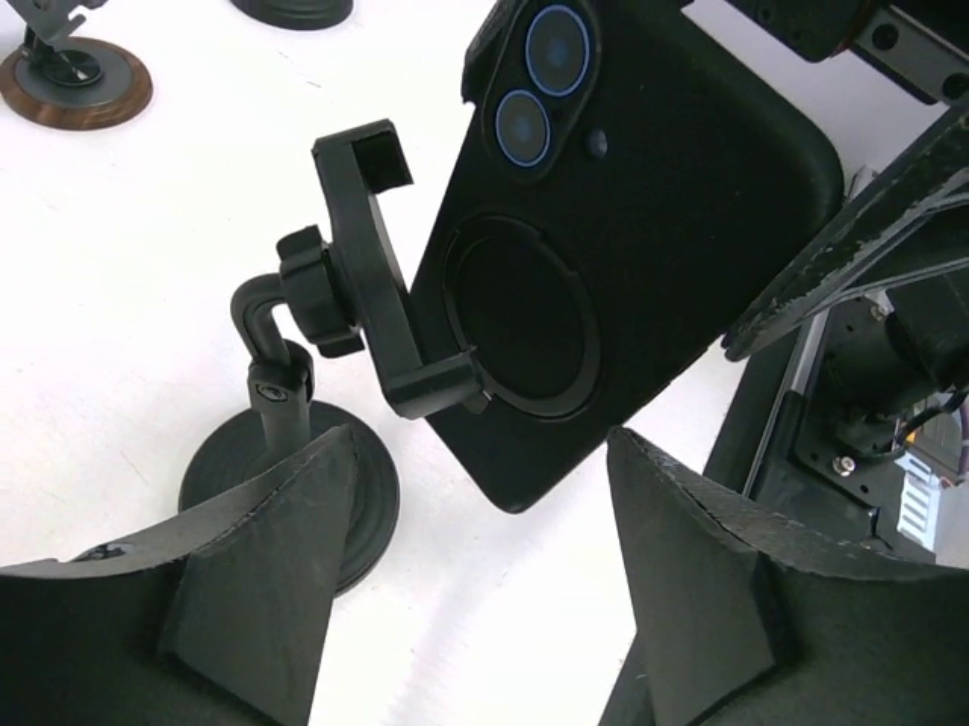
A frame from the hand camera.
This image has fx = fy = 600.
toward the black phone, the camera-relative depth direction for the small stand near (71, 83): closer
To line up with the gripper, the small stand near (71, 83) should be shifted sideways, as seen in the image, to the right.
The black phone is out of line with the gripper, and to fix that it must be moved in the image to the left.
